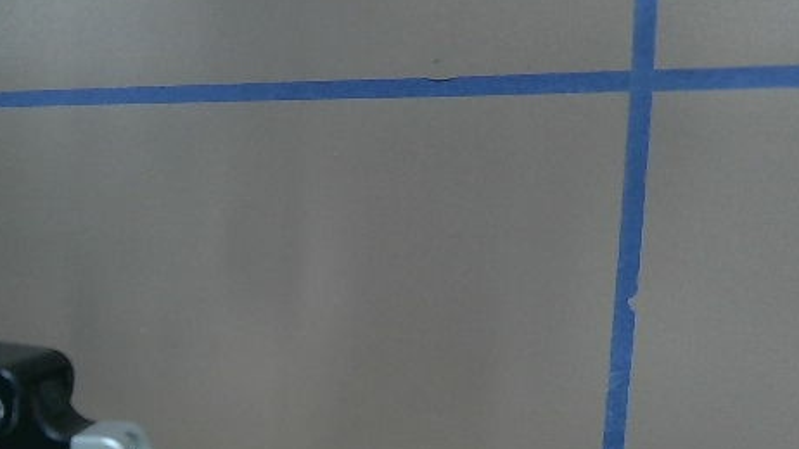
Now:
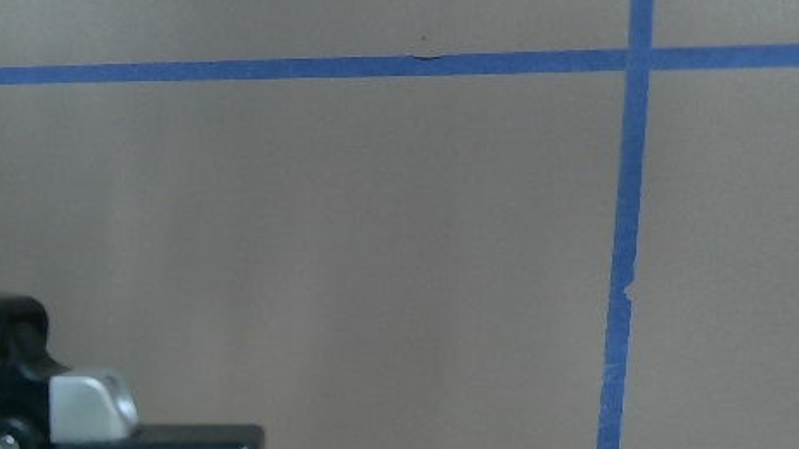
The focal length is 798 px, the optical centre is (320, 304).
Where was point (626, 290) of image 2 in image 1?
[631, 302]
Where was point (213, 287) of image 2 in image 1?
[239, 299]
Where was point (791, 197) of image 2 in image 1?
[788, 213]
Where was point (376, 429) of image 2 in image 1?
[393, 433]
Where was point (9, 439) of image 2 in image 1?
moved
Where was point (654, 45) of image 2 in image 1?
[657, 67]
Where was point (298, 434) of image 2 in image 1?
[320, 437]
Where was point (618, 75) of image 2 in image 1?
[622, 96]
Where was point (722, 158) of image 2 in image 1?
[722, 175]
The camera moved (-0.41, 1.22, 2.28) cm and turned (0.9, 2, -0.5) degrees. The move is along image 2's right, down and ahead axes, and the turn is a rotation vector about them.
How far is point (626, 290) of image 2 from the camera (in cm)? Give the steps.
Match in image 1: (631, 302)
Lens distortion: small
With the camera's turn undone = (631, 302) rotated by (-0.9, -2, 0.5) degrees = (599, 317)
Shift in x = 599 - 626 = -27 px
Pixels from centre = 599 - 320 = 279 px
Depth = (focal length * move right - pixels from centre * move ahead) / shift = (798 * (-0.41) - 279 * 2.28) / (-27) = (-327.18 - 636.12) / (-27) = -963.3 / (-27) = 35.7 cm
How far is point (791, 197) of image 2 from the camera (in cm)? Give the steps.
Match in image 1: (788, 213)
Lens distortion: small
With the camera's turn undone = (788, 213) rotated by (-0.9, -2, 0.5) degrees = (751, 231)
Shift in x = 751 - 791 = -40 px
Pixels from centre = 751 - 320 = 431 px
Depth = (focal length * move right - pixels from centre * move ahead) / shift = (798 * (-0.41) - 431 * 2.28) / (-40) = (-327.18 - 982.68) / (-40) = -1309.86 / (-40) = 32.7 cm
